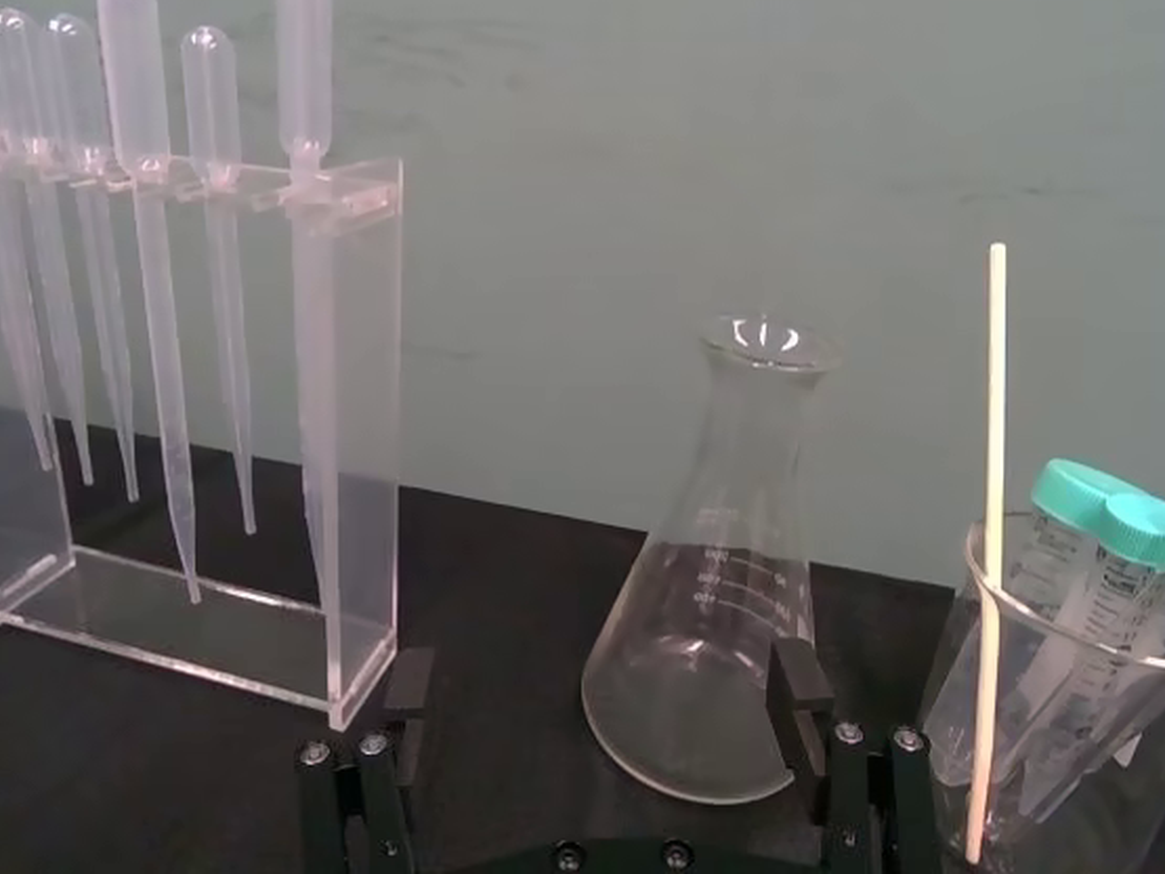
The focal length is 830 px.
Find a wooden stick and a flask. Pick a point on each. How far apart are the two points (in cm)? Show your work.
Wooden stick: pixel (991, 536), depth ≈ 25.1 cm
Flask: pixel (714, 583), depth ≈ 25.3 cm
Gap in the image plane ≈ 8.6 cm
Depth gap = 25.3 − 25.1 = 0.2 cm
Total distance = √(gap in the image plane² + depth gap²) = √(8.6² + 0.2²) = 8.6 cm
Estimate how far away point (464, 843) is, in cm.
24.9
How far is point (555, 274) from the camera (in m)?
0.651
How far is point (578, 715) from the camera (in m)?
0.299
